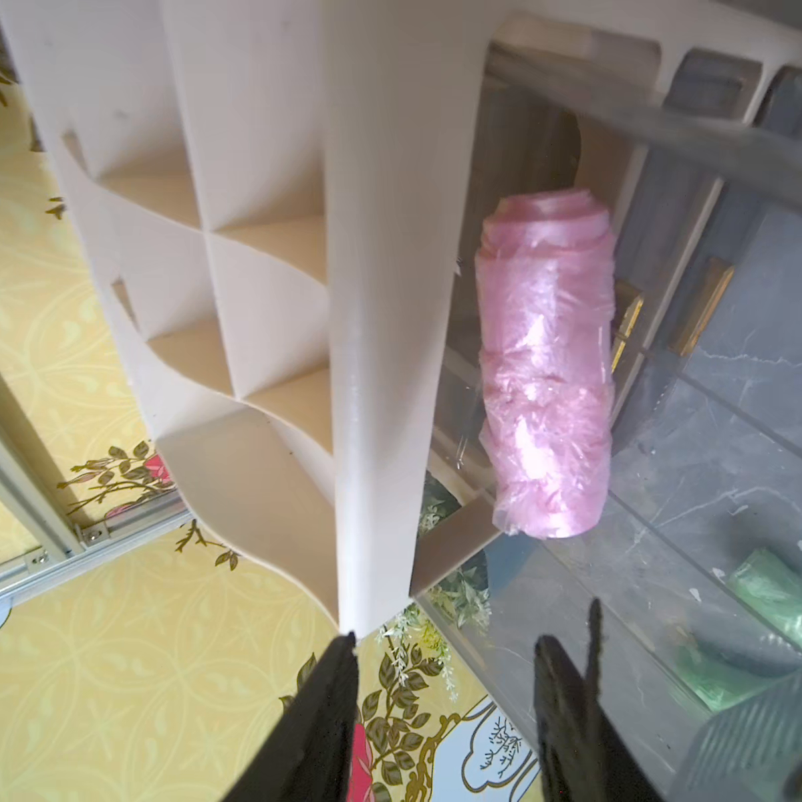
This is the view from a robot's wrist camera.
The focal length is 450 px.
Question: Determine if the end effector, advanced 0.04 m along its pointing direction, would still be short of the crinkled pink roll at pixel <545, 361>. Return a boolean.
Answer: true

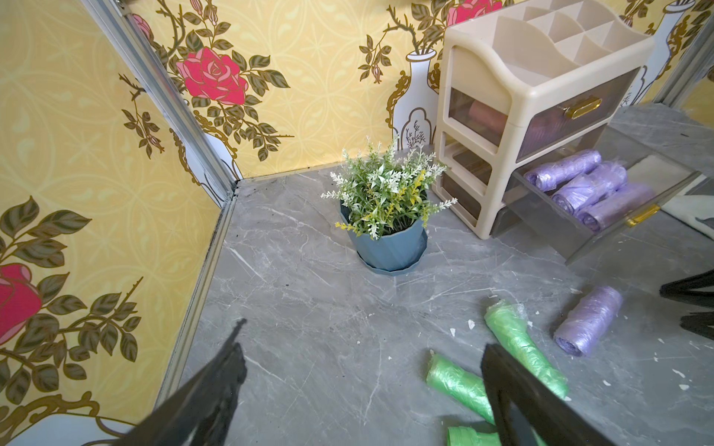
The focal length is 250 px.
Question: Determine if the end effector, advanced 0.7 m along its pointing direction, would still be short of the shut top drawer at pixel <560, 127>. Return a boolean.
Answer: false

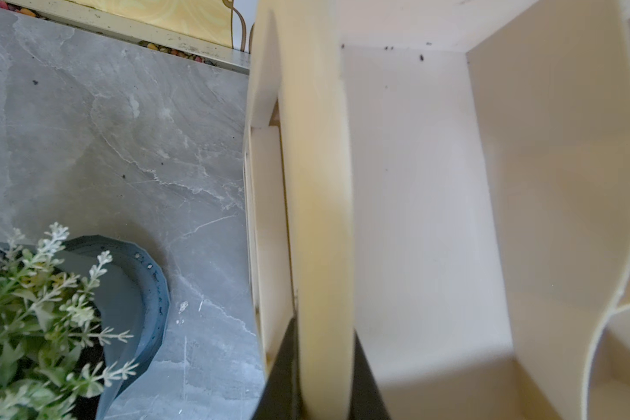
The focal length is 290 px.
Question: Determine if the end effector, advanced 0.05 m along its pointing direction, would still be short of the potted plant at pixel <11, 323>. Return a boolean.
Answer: false

